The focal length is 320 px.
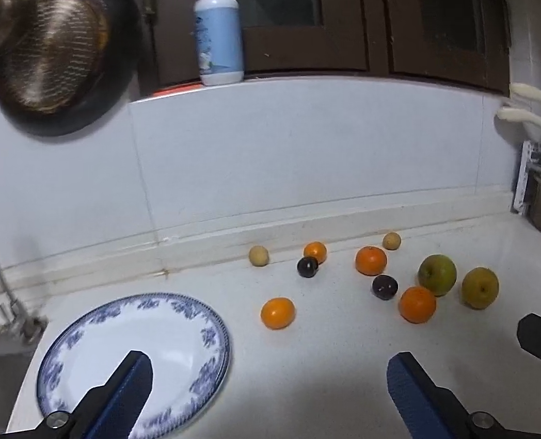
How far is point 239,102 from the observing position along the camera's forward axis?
0.397 m

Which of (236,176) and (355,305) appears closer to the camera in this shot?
(355,305)

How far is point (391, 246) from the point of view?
0.445m

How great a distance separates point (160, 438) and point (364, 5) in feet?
2.100

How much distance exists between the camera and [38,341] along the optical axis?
1.070 feet

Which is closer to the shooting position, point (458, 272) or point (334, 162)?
point (458, 272)

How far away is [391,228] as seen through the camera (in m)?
0.503

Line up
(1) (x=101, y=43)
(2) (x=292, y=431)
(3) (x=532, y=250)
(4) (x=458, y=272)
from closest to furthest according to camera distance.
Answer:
(2) (x=292, y=431), (1) (x=101, y=43), (4) (x=458, y=272), (3) (x=532, y=250)

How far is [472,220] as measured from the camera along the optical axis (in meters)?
0.534

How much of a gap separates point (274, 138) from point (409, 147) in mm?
222

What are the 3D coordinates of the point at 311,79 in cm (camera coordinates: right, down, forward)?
(5.4, -19.4, 40.5)

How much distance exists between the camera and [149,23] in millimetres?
382

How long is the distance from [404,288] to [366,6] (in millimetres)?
455

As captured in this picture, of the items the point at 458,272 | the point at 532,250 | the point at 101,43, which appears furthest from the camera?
the point at 532,250

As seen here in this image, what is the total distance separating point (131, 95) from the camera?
0.374 meters

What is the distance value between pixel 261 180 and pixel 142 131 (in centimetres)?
17.6

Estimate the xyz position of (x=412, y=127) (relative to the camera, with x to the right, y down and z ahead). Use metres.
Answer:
(0.224, -0.155, 0.461)

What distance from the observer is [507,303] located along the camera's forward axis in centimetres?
30.8

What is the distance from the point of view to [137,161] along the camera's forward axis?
0.393 meters

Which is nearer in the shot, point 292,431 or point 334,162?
point 292,431

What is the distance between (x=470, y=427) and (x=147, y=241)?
1.453 feet

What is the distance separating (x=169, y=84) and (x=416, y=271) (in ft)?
1.439

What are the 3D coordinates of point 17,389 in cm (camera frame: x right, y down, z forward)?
(-30.2, 18.4, 24.4)
